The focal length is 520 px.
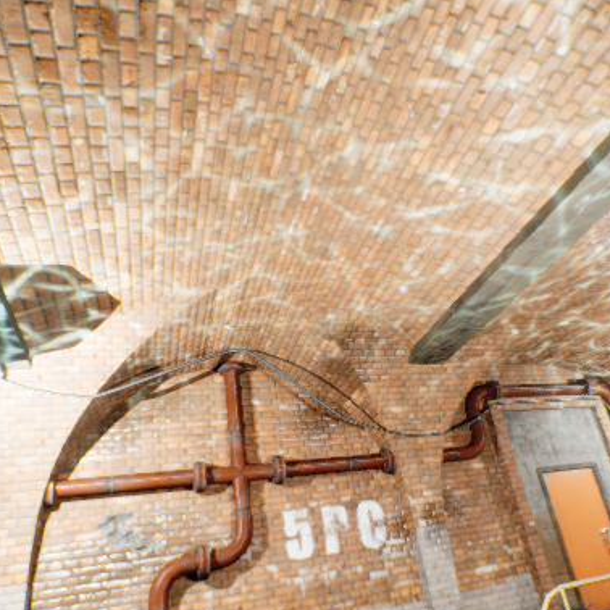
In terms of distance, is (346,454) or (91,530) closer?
(91,530)

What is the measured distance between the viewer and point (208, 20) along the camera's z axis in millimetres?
3291

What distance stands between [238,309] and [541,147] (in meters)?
3.57

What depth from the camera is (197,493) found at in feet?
20.8

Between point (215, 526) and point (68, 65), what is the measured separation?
5068 mm

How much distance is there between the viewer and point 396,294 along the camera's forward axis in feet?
19.3

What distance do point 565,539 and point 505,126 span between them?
20.8 feet

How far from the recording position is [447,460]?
7.36 m

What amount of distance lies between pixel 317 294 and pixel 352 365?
1.27 metres

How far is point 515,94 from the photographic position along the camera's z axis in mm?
3778

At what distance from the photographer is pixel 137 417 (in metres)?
6.78

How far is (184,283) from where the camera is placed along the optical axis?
5.50m

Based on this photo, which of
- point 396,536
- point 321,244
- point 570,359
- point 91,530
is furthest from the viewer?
point 570,359

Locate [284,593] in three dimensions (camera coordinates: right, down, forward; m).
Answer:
(-0.24, 3.53, 6.01)

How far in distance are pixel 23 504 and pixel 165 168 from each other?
13.2 feet

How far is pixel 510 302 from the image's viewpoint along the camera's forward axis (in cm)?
623

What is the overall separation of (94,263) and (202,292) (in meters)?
1.15

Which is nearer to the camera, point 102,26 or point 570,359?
point 102,26

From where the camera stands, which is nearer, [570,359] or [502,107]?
[502,107]

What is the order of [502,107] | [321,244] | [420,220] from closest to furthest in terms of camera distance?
1. [502,107]
2. [420,220]
3. [321,244]

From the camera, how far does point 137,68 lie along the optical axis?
344 centimetres

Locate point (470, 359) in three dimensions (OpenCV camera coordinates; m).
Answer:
(2.40, 0.80, 7.20)

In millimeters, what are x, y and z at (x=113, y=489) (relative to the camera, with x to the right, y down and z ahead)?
(-2218, 2199, 6120)
